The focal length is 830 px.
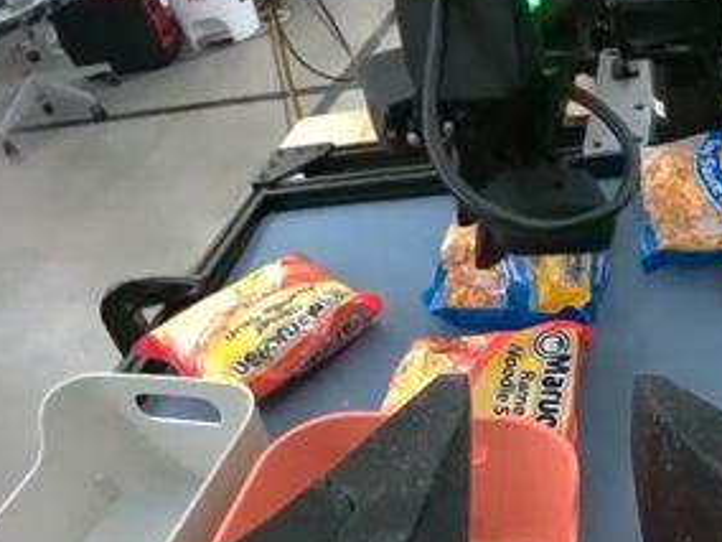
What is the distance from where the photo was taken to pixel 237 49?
398.7 centimetres

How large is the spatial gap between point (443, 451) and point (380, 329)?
0.476 metres

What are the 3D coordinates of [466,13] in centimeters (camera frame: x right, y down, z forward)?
(4.3, -10.3, 32.6)

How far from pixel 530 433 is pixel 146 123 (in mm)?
3421

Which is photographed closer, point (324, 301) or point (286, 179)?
point (324, 301)

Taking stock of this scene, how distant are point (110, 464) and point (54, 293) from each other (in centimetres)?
228.2

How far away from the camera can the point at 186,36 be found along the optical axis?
4178mm

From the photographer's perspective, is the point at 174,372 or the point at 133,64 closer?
the point at 174,372

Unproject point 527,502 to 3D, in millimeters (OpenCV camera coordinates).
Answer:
(75, 104, 363)

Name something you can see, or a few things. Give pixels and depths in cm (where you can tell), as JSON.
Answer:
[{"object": "clear tub", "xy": [105, 466]}, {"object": "orange packet", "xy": [255, 329], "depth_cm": 53.4}]

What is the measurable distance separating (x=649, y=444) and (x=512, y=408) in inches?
13.05

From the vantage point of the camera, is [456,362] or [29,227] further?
[29,227]

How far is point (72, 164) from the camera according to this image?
345.5 centimetres

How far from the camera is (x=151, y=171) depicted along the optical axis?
10.354 feet

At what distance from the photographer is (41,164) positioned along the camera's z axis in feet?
11.670

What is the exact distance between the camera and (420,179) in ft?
2.214

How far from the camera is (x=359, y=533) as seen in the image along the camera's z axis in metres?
0.065

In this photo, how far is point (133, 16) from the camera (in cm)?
397.3
